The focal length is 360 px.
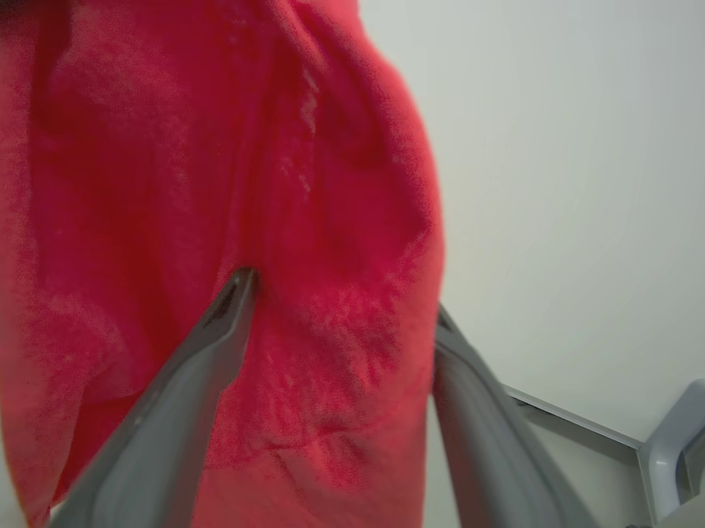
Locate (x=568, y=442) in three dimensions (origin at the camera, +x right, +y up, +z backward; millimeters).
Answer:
(415, -345, -703)

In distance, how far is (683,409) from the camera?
571mm

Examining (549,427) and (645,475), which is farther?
(549,427)

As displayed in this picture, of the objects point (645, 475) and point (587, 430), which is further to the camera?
point (587, 430)

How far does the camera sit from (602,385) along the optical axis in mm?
620

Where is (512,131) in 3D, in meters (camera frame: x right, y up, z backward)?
(0.235, 0.196, -0.538)

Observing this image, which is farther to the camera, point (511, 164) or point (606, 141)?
point (511, 164)

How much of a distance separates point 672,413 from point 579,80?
0.539 metres

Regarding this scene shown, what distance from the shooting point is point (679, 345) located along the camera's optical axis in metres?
0.545

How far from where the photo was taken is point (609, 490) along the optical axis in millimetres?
624

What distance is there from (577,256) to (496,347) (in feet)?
0.726

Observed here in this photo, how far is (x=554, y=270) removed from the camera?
585mm

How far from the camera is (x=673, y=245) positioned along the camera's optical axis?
0.501 m

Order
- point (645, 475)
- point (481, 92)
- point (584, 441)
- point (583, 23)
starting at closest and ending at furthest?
point (583, 23) < point (481, 92) < point (645, 475) < point (584, 441)

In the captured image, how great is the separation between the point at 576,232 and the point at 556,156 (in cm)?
11.9

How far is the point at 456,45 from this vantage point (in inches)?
20.73

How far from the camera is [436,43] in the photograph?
0.537 meters

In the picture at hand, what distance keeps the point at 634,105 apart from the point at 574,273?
24.3 cm

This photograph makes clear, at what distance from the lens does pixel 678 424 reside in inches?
22.94

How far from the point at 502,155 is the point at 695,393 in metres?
0.469

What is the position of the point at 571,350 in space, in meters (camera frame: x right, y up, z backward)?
(0.370, -0.147, -0.622)

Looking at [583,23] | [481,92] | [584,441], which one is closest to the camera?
[583,23]

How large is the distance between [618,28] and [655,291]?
1.182 ft
